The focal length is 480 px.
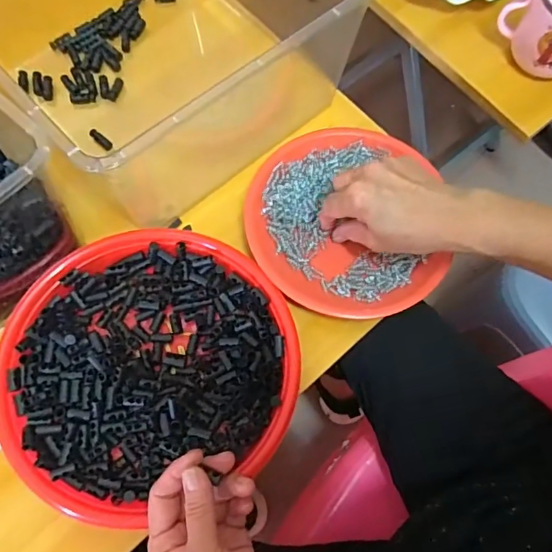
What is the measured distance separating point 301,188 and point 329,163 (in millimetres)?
39

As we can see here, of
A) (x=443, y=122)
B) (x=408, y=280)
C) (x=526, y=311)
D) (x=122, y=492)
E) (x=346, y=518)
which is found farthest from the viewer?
(x=443, y=122)

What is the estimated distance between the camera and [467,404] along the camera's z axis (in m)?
0.483

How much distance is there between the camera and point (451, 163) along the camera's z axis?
112.8cm

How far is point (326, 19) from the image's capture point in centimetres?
37.8

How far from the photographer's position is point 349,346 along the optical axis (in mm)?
435

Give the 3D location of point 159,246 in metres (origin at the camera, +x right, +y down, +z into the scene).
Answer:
(-0.104, -0.025, 0.441)

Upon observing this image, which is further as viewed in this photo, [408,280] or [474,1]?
[474,1]

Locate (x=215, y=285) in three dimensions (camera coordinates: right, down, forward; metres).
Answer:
(-0.054, 0.009, 0.438)

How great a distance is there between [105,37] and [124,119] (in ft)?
0.335

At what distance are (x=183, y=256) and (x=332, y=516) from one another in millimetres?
366

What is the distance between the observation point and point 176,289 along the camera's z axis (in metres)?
0.426

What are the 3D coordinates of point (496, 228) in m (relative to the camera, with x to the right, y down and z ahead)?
(0.159, -0.034, 0.338)

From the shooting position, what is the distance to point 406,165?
1.290ft

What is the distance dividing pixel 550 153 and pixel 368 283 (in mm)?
878

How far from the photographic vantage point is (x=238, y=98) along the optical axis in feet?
1.641

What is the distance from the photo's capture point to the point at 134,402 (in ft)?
1.257

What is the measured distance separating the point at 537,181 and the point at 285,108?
2.748ft

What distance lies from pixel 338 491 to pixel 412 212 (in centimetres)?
36.9

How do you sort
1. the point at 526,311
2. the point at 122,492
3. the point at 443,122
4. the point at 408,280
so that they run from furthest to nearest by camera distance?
the point at 443,122 > the point at 526,311 > the point at 408,280 > the point at 122,492

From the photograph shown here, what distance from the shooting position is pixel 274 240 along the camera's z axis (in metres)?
0.452

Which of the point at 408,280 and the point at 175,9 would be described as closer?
the point at 408,280

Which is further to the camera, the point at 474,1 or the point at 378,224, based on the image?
the point at 474,1
